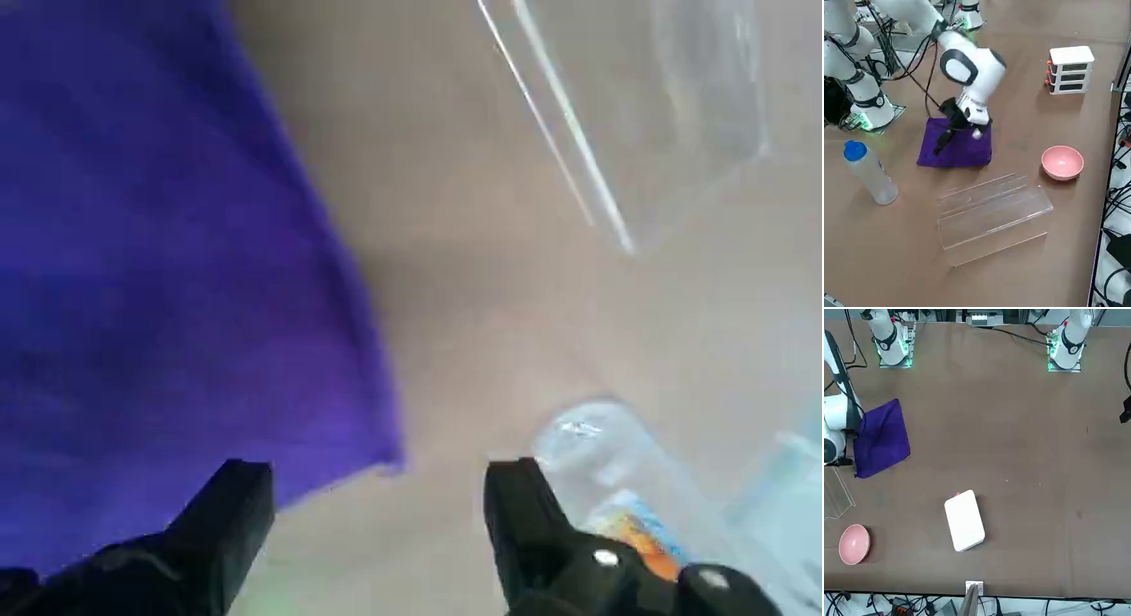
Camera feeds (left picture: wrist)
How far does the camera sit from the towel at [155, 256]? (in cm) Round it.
Around 20 centimeters.
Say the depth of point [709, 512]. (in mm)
I'd say 305 millimeters.
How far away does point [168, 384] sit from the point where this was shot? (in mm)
238 millimeters from the camera.
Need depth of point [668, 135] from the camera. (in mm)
Depth: 249 millimeters.
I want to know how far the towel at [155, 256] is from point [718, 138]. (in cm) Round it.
~28 centimeters
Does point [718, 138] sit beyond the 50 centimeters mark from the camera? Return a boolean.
False
